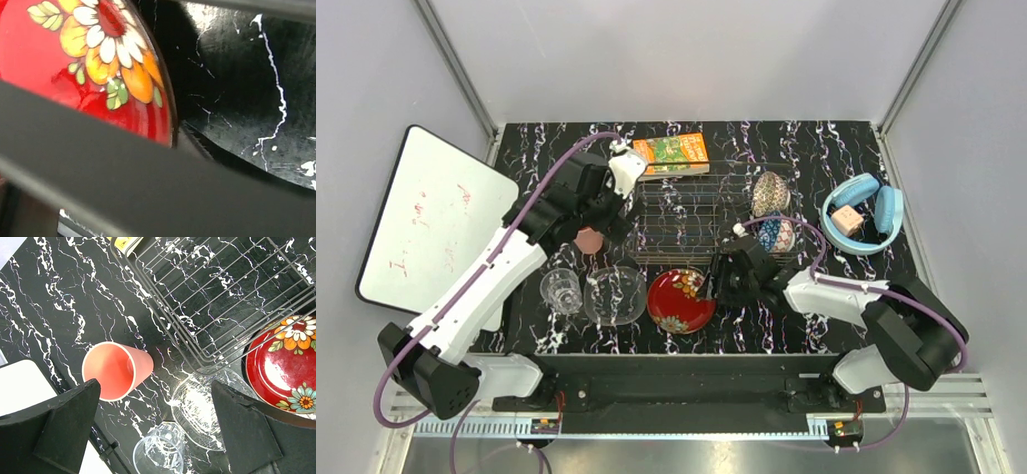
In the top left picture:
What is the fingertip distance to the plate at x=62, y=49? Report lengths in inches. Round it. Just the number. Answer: 2
